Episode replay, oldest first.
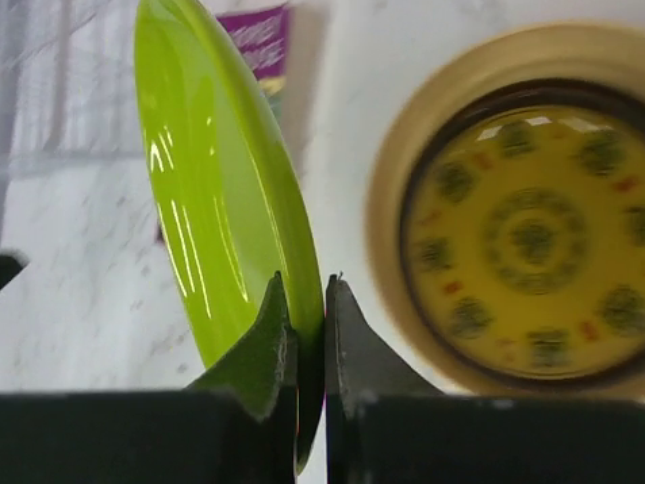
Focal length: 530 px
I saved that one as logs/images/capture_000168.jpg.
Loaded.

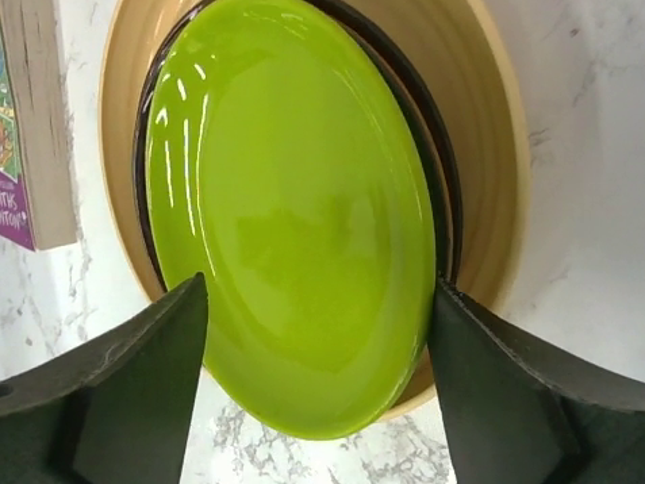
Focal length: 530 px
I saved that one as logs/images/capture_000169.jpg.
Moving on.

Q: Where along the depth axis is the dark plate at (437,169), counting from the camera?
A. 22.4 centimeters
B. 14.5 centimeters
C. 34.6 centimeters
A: B.
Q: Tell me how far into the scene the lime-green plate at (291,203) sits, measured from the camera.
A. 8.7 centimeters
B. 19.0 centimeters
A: B.
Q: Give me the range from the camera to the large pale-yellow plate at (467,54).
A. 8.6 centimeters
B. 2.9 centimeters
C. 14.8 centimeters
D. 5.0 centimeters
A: C.
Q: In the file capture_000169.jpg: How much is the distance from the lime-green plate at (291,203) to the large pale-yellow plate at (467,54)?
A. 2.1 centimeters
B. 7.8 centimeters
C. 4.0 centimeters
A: B.
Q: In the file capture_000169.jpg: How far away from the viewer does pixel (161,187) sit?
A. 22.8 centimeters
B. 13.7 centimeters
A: A.
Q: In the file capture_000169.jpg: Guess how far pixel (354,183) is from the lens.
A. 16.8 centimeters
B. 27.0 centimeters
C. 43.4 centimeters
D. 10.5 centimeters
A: A.
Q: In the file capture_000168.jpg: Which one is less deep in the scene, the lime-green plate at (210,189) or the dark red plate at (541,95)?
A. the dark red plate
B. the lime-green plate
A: B.
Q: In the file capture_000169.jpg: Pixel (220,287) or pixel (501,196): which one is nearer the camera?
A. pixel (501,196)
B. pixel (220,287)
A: A.
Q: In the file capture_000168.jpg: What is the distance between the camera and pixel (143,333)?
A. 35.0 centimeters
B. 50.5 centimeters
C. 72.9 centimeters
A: B.
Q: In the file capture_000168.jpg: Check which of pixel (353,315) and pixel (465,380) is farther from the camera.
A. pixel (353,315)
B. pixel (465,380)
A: B.
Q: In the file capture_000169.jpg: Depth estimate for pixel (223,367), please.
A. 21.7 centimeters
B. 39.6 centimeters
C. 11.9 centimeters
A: A.
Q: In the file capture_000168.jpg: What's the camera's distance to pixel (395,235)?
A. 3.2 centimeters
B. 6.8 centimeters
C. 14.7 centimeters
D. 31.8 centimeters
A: D.
